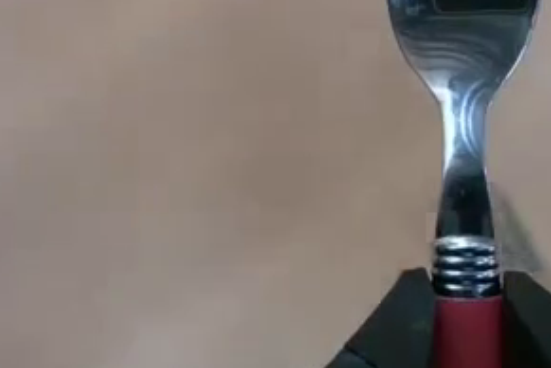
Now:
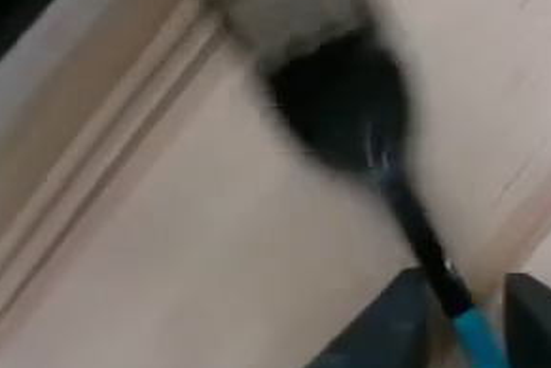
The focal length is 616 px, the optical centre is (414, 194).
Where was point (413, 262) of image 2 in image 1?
moved
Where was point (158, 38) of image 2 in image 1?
out of view
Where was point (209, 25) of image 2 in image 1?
out of view
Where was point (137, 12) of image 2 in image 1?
out of view
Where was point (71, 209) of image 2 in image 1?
out of view
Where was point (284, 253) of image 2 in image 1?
out of view
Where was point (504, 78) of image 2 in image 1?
out of view
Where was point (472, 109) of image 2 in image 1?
out of view
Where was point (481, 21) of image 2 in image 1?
out of view
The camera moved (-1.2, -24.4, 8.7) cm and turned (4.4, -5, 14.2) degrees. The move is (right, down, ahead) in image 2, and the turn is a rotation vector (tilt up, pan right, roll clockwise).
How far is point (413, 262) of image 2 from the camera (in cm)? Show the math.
Same point in image 1: it moved, so can't triangulate
Depth ≈ 10.2 cm
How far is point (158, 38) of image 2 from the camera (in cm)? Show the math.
Same point in image 1: out of view, so can't triangulate
Depth ≈ 9.9 cm
